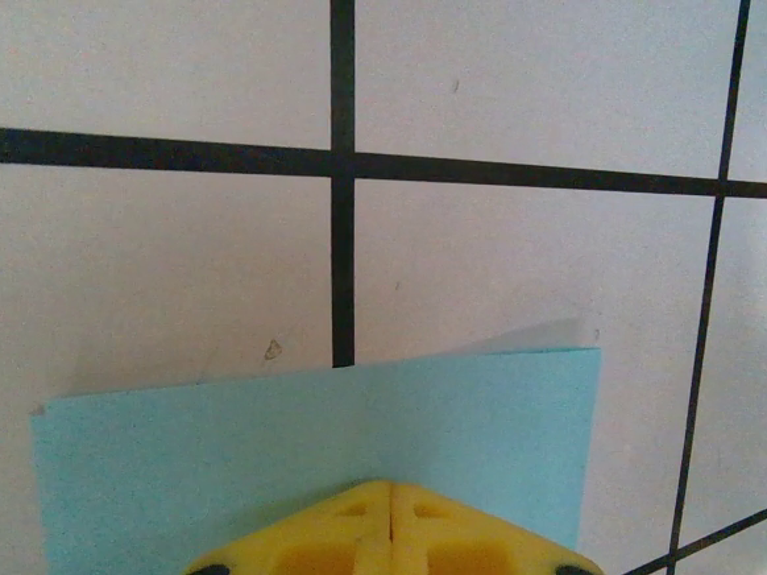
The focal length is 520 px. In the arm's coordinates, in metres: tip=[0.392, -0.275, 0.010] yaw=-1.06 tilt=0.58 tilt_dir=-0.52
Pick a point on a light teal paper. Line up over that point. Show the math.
Light teal paper: pixel (156, 475)
Where the gripper would land: (382, 507)
Gap right in the picture ≈ -0.037 m
Gap up in the picture ≈ 0.015 m
Picture right, in the arm's axes = (cos(yaw), sin(yaw)) = (cos(-1.06), sin(-1.06)) = (0.489, -0.872)
Picture up, in the arm's axes = (-sin(yaw), cos(yaw)) = (0.872, 0.489)
Move = gap right × picture right + gap up × picture up = -0.037 × (0.489, -0.872) + 0.015 × (0.872, 0.489) = (-0.005, 0.040) m
Target = tip + move = (0.392, -0.275) + (-0.005, 0.040) = (0.387, -0.235) m
Length of the move = √((-0.005)² + 0.040²) = 0.040 m
Lined up before the move (within 0.02 m)? 0.040 ≥ 0.02, so no
